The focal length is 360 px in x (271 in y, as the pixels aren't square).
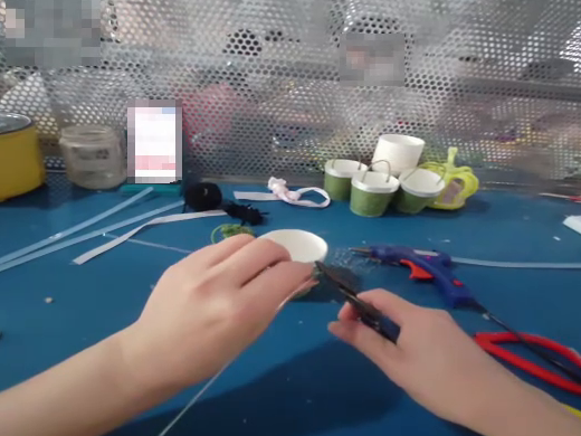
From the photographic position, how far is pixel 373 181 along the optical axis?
537mm

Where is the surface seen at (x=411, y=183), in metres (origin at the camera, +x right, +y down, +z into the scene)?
(0.190, -0.073, 0.547)

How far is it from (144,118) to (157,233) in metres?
0.262

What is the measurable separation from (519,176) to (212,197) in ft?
2.354

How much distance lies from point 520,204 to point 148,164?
2.204 feet

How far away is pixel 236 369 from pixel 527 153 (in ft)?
3.418

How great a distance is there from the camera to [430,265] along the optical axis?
0.416m

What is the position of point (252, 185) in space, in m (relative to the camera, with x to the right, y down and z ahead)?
(-0.067, -0.078, 0.636)

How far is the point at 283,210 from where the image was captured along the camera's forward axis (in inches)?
21.76

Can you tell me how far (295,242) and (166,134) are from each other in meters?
0.376

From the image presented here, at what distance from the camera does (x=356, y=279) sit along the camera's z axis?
16.32 inches

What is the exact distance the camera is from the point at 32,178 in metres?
0.522

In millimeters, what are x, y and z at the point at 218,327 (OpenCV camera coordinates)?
(-33, 67, 169)

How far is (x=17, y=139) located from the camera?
47.6cm

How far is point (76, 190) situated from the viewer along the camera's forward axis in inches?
22.26

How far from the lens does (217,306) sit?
0.167 metres

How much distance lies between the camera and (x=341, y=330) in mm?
238
